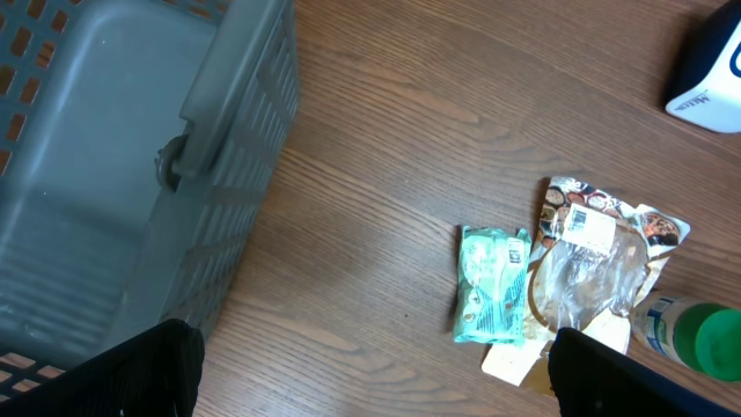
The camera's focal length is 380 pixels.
Operator: With 14cm more along my pointing direction, would I still be short of the grey basket at x=132, y=73? (Y/N)
Robot: Y
Operator: Along the approach vector, what's the offset from the TCP to the teal packet at x=494, y=250?
Robot: Roughly 26.1cm.
Operator: Tell me whether the grey basket at x=132, y=73 is left or right of the end effector.
Robot: Looks like left.
Operator: Should you shift left or right to be lined up with the teal packet at x=494, y=250?
Robot: From what I can see, right.
